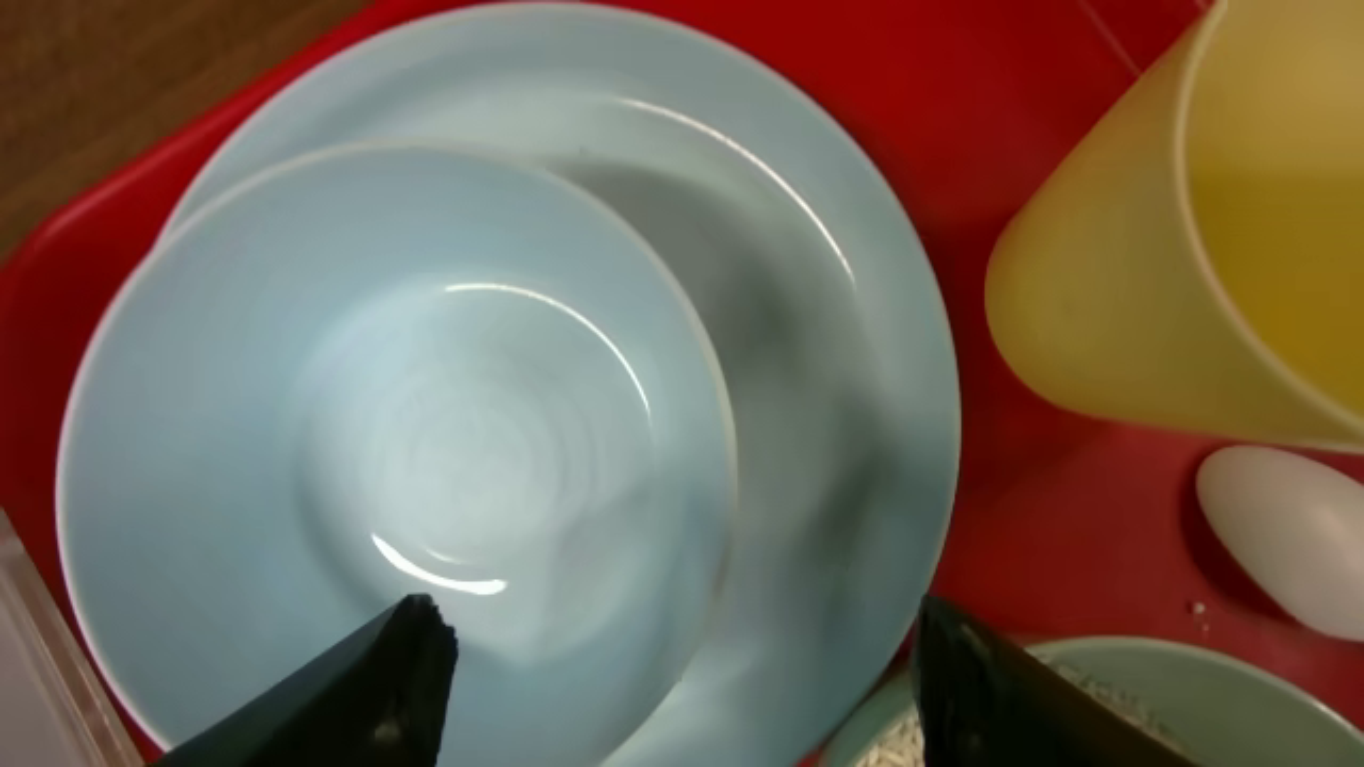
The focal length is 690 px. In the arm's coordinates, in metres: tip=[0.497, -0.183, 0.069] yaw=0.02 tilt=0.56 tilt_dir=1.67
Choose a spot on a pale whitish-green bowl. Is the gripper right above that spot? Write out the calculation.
Pale whitish-green bowl: pixel (1243, 721)
Going straight down, the gripper lands at: (690, 566)
Error right in the image ~ 0.104 m
Error up in the image ~ -0.023 m
Image right, in the arm's axes = (cos(yaw), sin(yaw)) = (cos(0.02), sin(0.02)) = (1.000, 0.020)
Image up, in the arm's axes = (-sin(yaw), cos(yaw)) = (-0.020, 1.000)
Move = error right * image right + error up * image up = 0.104 * (1.000, 0.020) + (-0.023) * (-0.020, 1.000) = (0.104, -0.021) m
New position = tip + move = (0.497, -0.183) + (0.104, -0.021) = (0.601, -0.204) m
Length of the move = sqrt(0.104**2 + (-0.021)**2) = 0.106 m
Lined up (within 0.02 m)? 0.106 >= 0.02, so no
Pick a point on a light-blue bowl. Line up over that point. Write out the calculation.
Light-blue bowl: pixel (399, 405)
Going straight down, the gripper lands at: (690, 566)
Error right in the image ~ -0.071 m
Error up in the image ~ 0.036 m
Image right, in the arm's axes = (cos(yaw), sin(yaw)) = (cos(0.02), sin(0.02)) = (1.000, 0.020)
Image up, in the arm's axes = (-sin(yaw), cos(yaw)) = (-0.020, 1.000)
Move = error right * image right + error up * image up = -0.071 * (1.000, 0.020) + 0.036 * (-0.020, 1.000) = (-0.072, 0.035) m
New position = tip + move = (0.497, -0.183) + (-0.072, 0.035) = (0.425, -0.148) m
Length of the move = sqrt((-0.072)**2 + 0.035**2) = 0.080 m
Lined up before the move (within 0.02 m)? 0.080 >= 0.02, so no
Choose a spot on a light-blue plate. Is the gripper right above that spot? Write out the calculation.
Light-blue plate: pixel (593, 88)
Going straight down, the gripper lands at: (690, 566)
Error right in the image ~ -0.024 m
Error up in the image ~ 0.111 m
Image right, in the arm's axes = (cos(yaw), sin(yaw)) = (cos(0.02), sin(0.02)) = (1.000, 0.020)
Image up, in the arm's axes = (-sin(yaw), cos(yaw)) = (-0.020, 1.000)
Move = error right * image right + error up * image up = -0.024 * (1.000, 0.020) + 0.111 * (-0.020, 1.000) = (-0.026, 0.111) m
New position = tip + move = (0.497, -0.183) + (-0.026, 0.111) = (0.471, -0.072) m
Length of the move = sqrt((-0.026)**2 + 0.111**2) = 0.114 m
Lined up (within 0.02 m)? 0.114 >= 0.02, so no
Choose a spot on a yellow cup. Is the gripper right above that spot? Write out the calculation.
Yellow cup: pixel (1177, 278)
Going straight down, the gripper lands at: (690, 566)
Error right in the image ~ 0.066 m
Error up in the image ~ 0.048 m
Image right, in the arm's axes = (cos(yaw), sin(yaw)) = (cos(0.02), sin(0.02)) = (1.000, 0.020)
Image up, in the arm's axes = (-sin(yaw), cos(yaw)) = (-0.020, 1.000)
Move = error right * image right + error up * image up = 0.066 * (1.000, 0.020) + 0.048 * (-0.020, 1.000) = (0.065, 0.049) m
New position = tip + move = (0.497, -0.183) + (0.065, 0.049) = (0.562, -0.134) m
Length of the move = sqrt(0.065**2 + 0.049**2) = 0.081 m
Lined up (within 0.02 m)? 0.081 >= 0.02, so no
